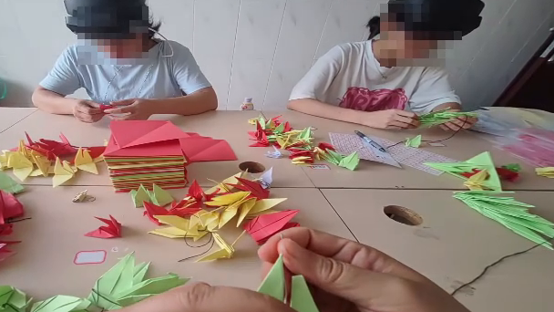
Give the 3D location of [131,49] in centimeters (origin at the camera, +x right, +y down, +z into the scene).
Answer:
(-38.1, -38.0, 70.3)

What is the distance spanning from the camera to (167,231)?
36.1cm

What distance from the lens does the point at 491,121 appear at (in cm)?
105.7

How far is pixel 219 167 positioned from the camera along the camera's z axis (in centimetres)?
58.5

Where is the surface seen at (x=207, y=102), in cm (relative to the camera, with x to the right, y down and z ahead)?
(-21.5, -22.2, 88.9)

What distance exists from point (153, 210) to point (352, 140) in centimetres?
58.7

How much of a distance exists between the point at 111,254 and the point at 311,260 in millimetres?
296

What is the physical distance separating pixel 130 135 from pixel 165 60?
53.9 cm

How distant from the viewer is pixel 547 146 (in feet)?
2.880

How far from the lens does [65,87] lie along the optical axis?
2.604 ft

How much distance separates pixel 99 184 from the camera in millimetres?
445

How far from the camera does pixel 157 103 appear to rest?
724mm

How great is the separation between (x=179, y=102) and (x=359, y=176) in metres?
0.527

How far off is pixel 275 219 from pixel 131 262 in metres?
0.212

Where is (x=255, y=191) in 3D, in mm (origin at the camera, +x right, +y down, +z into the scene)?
(-37, 78, 489)

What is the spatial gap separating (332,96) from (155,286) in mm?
1024

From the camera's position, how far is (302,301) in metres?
0.132

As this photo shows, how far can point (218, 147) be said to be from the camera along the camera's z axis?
666 mm
